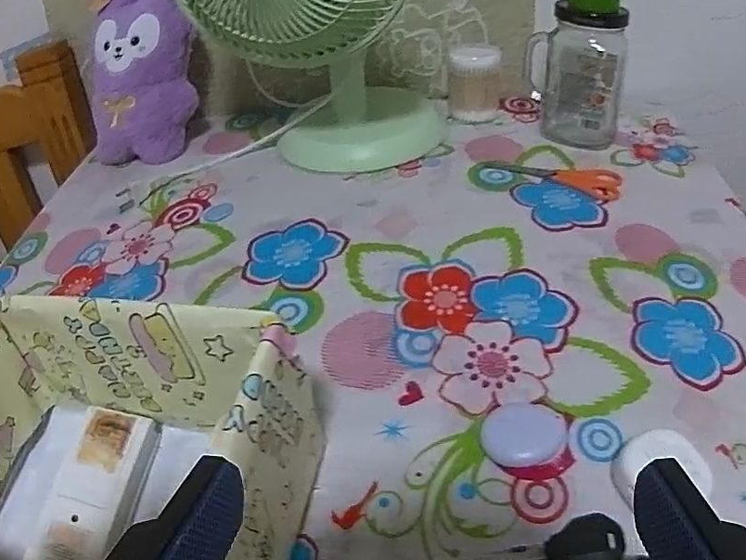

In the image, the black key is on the right.
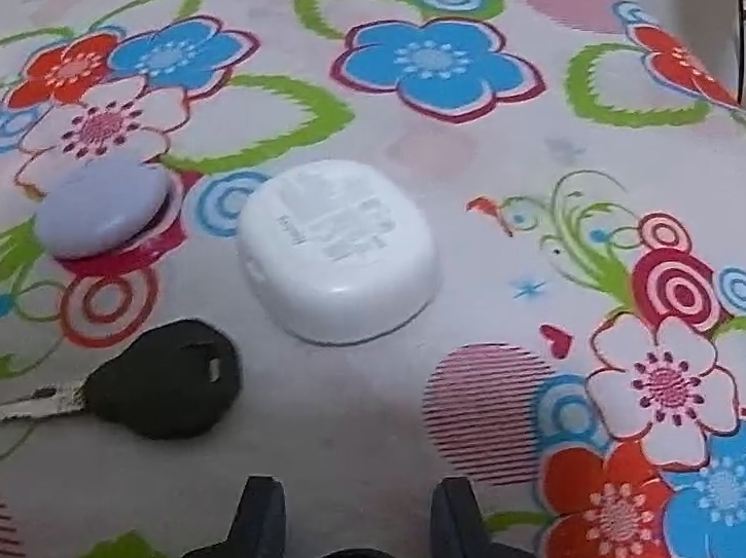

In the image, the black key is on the left.
